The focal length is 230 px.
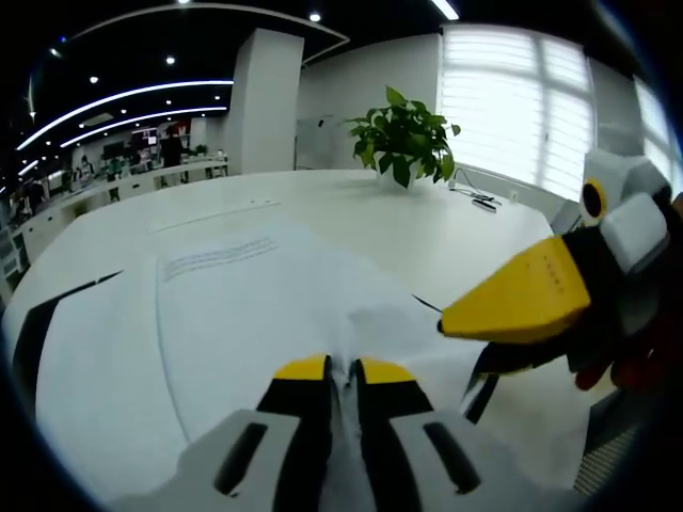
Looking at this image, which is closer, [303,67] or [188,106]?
[303,67]

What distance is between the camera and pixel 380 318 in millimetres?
148

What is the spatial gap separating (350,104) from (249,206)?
305.9cm

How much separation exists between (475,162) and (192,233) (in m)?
2.371

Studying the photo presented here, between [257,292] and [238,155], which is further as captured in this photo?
[238,155]

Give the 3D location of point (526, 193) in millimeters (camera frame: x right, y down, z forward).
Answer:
(1699, -577, 1519)

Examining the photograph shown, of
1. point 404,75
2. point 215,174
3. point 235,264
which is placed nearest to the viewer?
point 235,264

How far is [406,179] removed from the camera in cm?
62.6

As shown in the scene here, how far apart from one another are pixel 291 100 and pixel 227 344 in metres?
3.107

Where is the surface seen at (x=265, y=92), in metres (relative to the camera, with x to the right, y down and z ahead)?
(-0.954, -1.974, 2.064)

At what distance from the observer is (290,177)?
832 mm

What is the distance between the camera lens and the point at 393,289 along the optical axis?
0.186 metres

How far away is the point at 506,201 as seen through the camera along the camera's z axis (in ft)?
3.847

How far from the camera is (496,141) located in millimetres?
1599

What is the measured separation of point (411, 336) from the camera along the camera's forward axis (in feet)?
0.438

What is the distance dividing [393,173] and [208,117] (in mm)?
7175

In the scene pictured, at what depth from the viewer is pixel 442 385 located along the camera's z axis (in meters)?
0.097
